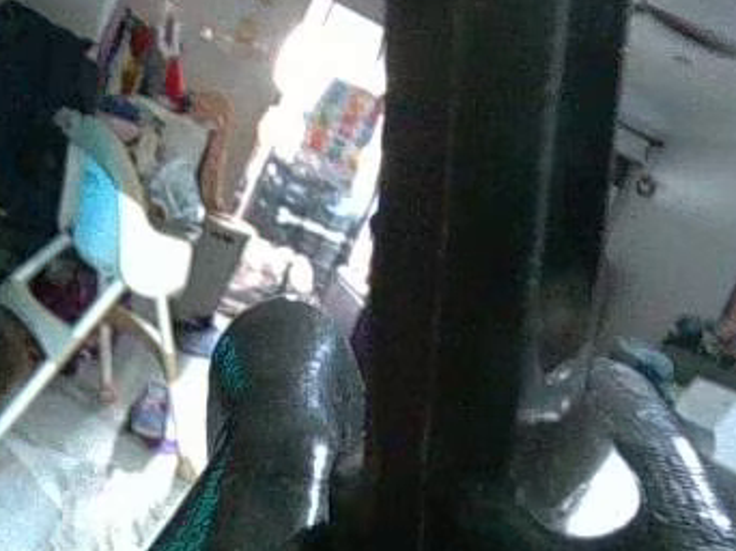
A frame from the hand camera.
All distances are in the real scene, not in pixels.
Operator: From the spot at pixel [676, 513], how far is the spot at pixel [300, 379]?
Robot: About 0.034 m apart.
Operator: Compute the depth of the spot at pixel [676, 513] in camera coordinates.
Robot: About 0.062 m from the camera.
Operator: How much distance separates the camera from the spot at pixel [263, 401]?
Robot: I'd say 0.075 m.
